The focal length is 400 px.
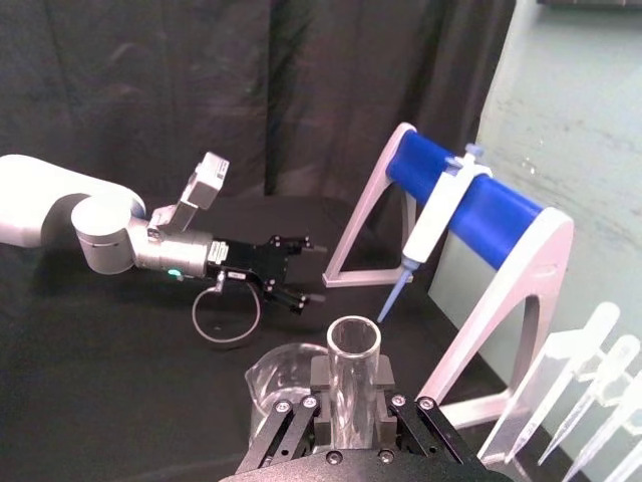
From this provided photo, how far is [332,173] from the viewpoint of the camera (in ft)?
3.17

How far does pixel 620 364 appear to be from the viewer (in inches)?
11.70

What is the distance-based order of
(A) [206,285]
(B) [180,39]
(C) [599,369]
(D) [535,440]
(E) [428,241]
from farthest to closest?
(B) [180,39], (A) [206,285], (D) [535,440], (E) [428,241], (C) [599,369]

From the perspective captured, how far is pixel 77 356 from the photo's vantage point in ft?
1.53

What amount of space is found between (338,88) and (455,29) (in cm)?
26.9

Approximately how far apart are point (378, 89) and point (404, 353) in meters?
0.59

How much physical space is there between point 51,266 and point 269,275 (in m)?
0.36

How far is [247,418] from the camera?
1.422 ft

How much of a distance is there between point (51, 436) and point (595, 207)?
33.58 inches

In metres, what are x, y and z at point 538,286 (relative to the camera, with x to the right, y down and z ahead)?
(0.202, 0.042, 0.364)

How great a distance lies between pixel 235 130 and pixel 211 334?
46.8 cm

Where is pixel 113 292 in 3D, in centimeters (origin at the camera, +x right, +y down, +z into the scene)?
(-29.9, 7.4, 56.9)

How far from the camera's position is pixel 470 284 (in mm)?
1008

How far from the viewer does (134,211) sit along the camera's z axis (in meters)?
0.48

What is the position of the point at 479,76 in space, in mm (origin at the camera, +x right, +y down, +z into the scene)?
(346, -358, 851)

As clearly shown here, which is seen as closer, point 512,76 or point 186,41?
point 186,41

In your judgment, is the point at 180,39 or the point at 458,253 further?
the point at 458,253

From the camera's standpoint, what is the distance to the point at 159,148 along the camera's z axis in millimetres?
814

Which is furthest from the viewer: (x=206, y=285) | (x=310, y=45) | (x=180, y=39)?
(x=310, y=45)

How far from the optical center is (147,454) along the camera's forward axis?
384 mm

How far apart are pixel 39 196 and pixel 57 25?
1.361ft

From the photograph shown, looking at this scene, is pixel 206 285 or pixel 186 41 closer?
pixel 206 285

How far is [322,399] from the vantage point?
5.49 inches
